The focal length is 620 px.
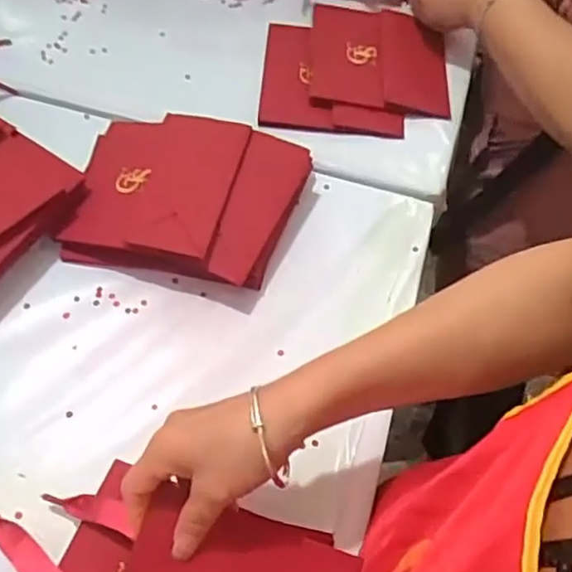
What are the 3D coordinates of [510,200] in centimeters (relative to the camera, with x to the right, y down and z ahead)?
(23.2, -8.8, 66.5)

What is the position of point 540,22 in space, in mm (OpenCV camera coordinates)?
(213, -219, 550)

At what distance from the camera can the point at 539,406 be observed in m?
0.267

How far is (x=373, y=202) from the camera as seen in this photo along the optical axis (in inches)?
22.88

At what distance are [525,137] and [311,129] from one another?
21.2 centimetres

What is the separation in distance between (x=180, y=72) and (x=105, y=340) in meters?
0.308

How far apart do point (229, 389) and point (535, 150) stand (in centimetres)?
37.4

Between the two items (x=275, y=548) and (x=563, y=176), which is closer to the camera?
(x=275, y=548)

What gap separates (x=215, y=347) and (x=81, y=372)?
10.6 centimetres

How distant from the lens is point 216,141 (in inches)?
21.57

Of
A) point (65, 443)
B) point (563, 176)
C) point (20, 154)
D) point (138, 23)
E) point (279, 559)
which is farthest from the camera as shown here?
point (138, 23)

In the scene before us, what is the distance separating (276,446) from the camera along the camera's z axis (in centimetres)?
32.8

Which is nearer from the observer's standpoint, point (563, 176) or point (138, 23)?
point (563, 176)

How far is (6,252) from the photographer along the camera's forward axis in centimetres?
47.9

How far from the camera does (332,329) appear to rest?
0.516 meters

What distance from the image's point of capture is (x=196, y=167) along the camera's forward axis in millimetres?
536

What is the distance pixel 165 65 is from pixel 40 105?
0.131 meters

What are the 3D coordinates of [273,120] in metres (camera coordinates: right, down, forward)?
(-0.012, -0.156, 0.608)

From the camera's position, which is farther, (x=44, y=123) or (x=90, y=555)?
(x=44, y=123)

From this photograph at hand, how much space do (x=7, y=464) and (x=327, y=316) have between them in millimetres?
272

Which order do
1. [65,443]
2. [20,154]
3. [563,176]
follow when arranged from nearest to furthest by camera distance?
[65,443]
[20,154]
[563,176]

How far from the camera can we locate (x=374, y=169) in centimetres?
59.3

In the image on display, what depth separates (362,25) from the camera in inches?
26.53
